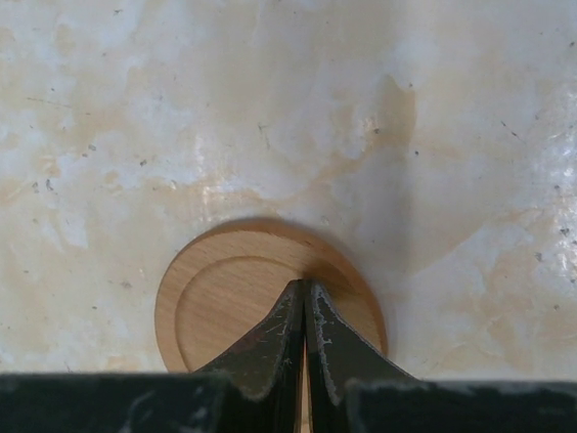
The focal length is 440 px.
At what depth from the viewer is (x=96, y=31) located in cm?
15.9

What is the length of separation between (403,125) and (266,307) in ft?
0.260

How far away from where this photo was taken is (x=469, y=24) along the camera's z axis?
0.396 feet

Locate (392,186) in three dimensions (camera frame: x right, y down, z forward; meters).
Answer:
(0.033, -0.009, 0.139)

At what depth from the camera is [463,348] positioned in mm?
145

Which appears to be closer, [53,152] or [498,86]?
[498,86]

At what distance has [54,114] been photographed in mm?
173

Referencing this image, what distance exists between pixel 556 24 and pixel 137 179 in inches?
5.67

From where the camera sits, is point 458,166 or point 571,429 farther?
point 458,166

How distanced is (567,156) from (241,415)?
0.121 meters

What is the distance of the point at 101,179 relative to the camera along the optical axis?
17.4cm

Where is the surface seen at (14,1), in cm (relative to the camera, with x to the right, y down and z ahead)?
(-9.8, -7.7, 16.6)

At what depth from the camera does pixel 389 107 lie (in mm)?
133

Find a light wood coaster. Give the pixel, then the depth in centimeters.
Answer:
(216, 309), 16.8 centimeters

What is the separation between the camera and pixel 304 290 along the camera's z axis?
0.431ft

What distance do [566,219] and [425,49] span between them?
65 millimetres

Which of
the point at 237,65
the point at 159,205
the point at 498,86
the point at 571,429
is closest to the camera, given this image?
the point at 571,429

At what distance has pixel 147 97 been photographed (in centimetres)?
15.9
